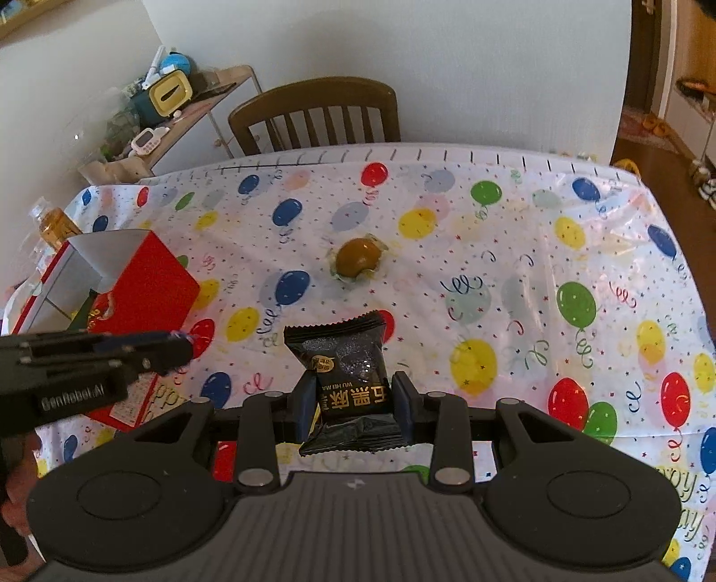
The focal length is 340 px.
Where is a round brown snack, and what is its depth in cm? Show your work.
Location: (359, 255)
Opposite edges: (335, 265), (378, 248)
Size in pixels = sqrt((378 - 335)**2 + (265 - 248)**2) = 46 px
Real size ~ 4.7 cm
Depth = focal length * real size / size in pixels = 340 * 4.7 / 46 = 34.7 cm
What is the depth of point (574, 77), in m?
0.698
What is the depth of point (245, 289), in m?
0.372
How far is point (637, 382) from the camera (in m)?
0.212
